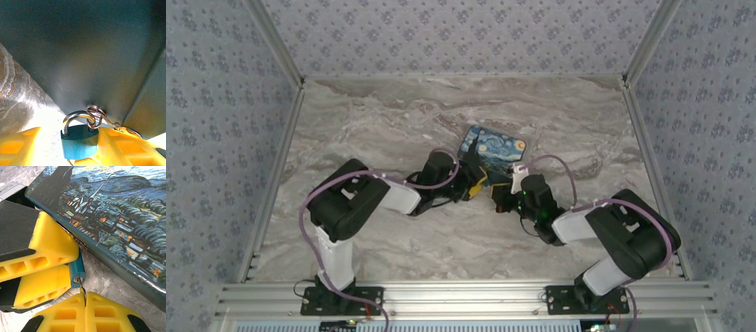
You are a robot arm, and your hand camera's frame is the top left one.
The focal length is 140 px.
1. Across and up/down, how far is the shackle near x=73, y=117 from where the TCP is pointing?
2 mm right / 12 mm up
